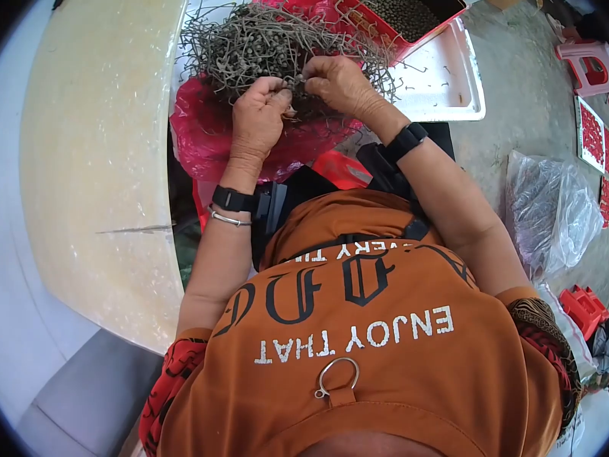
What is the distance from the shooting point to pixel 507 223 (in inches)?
32.23

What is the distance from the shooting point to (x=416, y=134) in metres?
0.23

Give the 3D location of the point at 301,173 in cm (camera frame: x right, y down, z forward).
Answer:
(-0.6, -10.6, 44.7)

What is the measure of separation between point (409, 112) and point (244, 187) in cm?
29.3

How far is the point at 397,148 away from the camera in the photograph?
0.25 metres

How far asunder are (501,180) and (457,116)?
823mm

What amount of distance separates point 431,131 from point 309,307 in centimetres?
41.9

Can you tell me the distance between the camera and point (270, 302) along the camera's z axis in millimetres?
184

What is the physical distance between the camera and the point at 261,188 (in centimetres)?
30.1

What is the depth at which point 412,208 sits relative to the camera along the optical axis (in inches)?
11.75

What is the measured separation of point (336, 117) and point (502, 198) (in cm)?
101.6

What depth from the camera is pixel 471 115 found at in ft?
1.01

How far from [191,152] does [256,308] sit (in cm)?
31.0

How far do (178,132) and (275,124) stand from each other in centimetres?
20.4

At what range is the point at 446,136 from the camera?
1.304 ft

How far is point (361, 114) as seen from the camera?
24.6 centimetres

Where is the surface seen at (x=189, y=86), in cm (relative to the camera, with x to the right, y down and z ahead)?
(-20.9, -25.6, 32.7)

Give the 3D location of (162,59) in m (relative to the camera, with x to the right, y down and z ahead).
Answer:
(-0.167, -0.195, 0.180)
